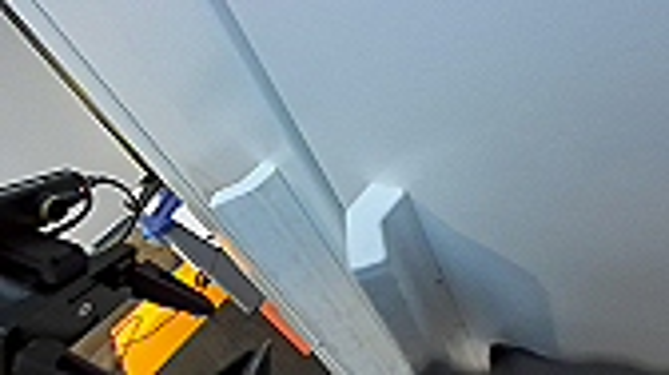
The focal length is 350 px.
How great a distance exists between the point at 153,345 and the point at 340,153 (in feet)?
6.438

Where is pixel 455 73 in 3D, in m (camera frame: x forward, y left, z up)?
(0.064, -0.024, 0.022)

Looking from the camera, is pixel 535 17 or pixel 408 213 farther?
pixel 408 213

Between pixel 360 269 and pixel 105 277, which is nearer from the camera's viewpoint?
pixel 360 269

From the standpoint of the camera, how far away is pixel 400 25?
0.066 m

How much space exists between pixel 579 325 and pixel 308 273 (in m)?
0.112

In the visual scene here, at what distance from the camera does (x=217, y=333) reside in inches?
62.07

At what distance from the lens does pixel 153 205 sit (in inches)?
55.13

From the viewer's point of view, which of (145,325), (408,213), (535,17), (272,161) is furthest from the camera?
(145,325)

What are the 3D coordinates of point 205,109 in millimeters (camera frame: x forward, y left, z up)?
(177, 61, 41)

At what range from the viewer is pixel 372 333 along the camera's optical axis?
0.200m

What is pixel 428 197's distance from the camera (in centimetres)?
9.4

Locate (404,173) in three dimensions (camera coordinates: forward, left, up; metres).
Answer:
(0.095, -0.022, 0.005)

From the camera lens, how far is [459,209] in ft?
0.290

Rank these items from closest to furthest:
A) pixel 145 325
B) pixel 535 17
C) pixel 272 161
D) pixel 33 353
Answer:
1. pixel 535 17
2. pixel 272 161
3. pixel 33 353
4. pixel 145 325

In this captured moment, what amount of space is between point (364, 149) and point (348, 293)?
0.346 ft

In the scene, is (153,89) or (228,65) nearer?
(228,65)

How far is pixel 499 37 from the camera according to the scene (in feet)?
0.179

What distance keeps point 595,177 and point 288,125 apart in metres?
0.091

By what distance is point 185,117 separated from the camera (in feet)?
0.701

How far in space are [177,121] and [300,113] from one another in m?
0.158

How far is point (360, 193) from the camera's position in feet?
0.393

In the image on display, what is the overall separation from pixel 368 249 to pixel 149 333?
205.9cm
